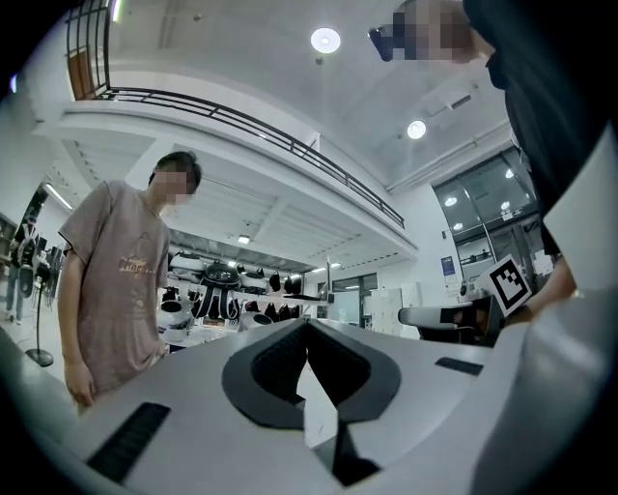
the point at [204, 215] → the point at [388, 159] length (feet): 17.3
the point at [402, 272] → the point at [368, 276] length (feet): 4.7
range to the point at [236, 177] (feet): 5.6
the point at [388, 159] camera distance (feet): 12.6
